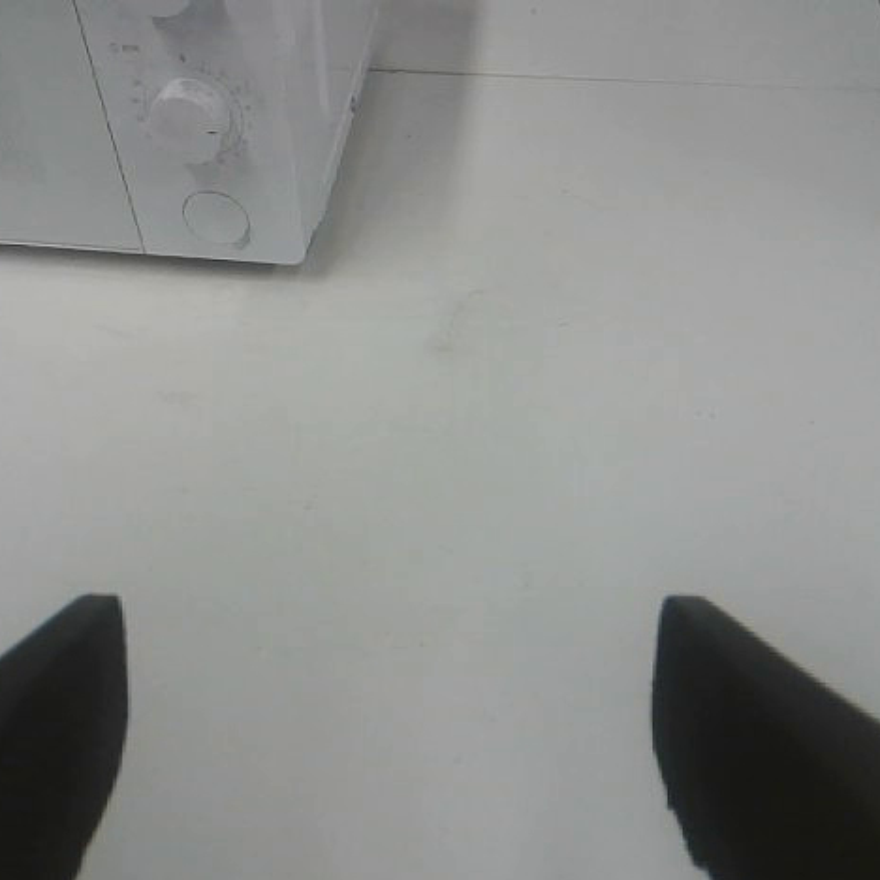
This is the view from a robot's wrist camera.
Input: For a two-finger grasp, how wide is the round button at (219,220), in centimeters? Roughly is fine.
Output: 4 centimeters
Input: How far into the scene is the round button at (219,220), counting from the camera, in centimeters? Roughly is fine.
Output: 51 centimeters
